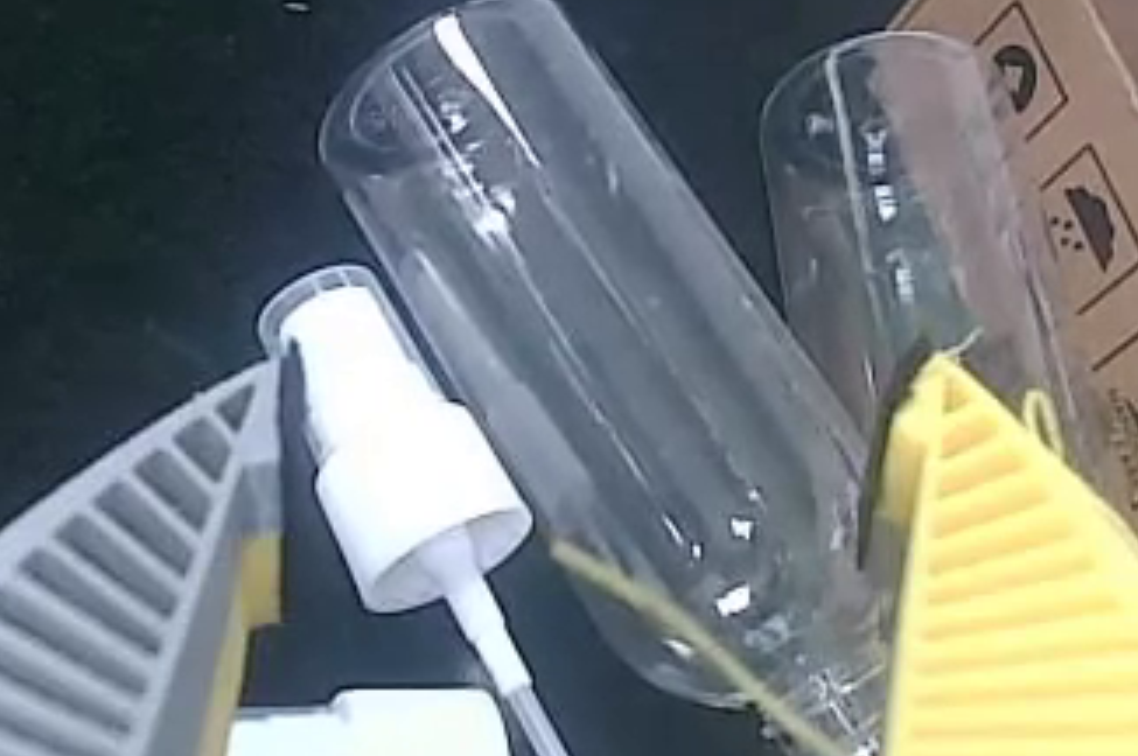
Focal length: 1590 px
How long would the spray cap at pixel (425,509) be if I held it up to a ruler?
[a] 0.042 m
[b] 0.074 m
[c] 0.024 m
[d] 0.129 m
a
Planning a pinch grasp: is the spray cap at pixel (425,509) narrower than the 0.041 m finger gap?
[a] Yes
[b] No
a
Can you tell how far the spray cap at pixel (425,509) is from the camera?
[a] 0.118 m
[b] 0.074 m
[c] 0.186 m
[d] 0.294 m
c
